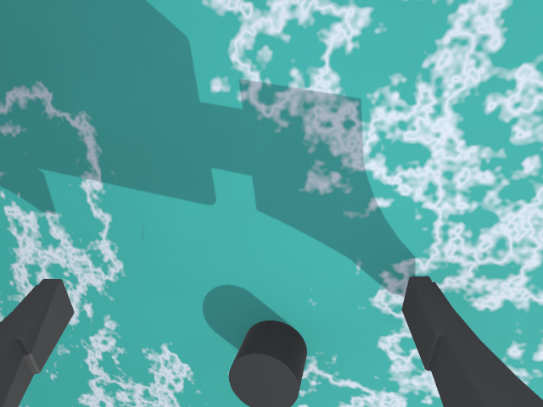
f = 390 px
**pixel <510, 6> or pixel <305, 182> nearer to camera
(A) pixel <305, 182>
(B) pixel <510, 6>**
(B)

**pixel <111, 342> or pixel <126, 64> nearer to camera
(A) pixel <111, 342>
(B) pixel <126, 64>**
(B)

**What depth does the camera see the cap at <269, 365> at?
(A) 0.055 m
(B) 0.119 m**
(B)

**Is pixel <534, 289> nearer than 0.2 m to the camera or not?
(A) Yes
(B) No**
(A)

